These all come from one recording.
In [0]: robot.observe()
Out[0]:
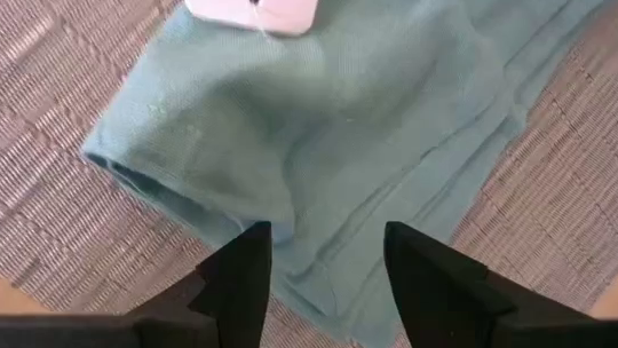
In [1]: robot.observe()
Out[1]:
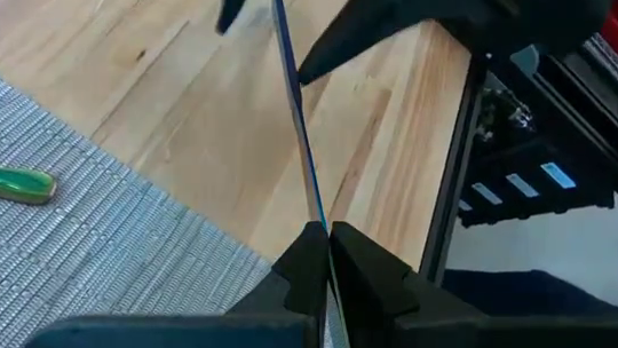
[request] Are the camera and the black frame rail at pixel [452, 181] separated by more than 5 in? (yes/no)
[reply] yes
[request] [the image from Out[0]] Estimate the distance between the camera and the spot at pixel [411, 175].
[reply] 6.1 in
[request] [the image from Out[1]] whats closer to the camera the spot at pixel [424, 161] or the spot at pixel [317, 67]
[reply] the spot at pixel [317, 67]
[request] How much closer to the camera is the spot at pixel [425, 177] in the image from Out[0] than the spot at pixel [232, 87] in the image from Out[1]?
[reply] 2.7 in
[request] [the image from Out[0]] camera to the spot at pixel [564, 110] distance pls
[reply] 7.6 in
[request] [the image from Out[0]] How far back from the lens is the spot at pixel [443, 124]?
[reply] 6.1 in
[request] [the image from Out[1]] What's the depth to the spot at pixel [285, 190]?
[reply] 8.6 in
